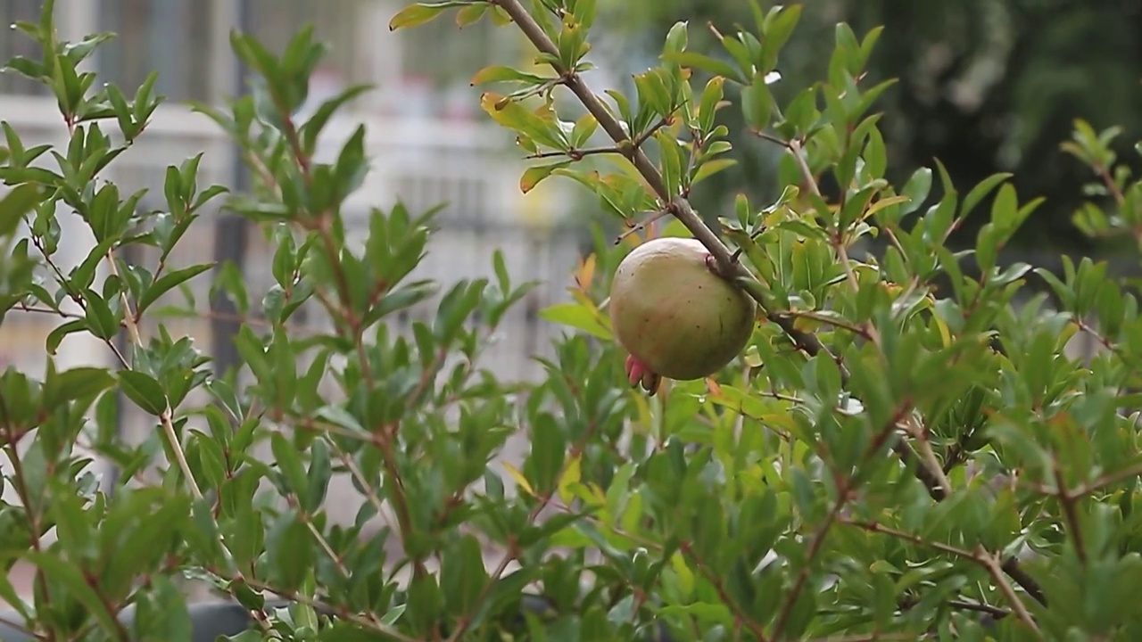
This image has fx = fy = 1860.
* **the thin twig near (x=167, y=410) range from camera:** 86.2 centimetres
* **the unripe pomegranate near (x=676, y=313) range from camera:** 84.0 centimetres
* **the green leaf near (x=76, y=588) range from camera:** 63.8 centimetres
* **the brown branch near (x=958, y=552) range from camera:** 74.1 centimetres
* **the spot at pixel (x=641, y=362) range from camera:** 87.2 centimetres
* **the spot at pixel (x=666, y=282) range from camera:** 84.6 centimetres
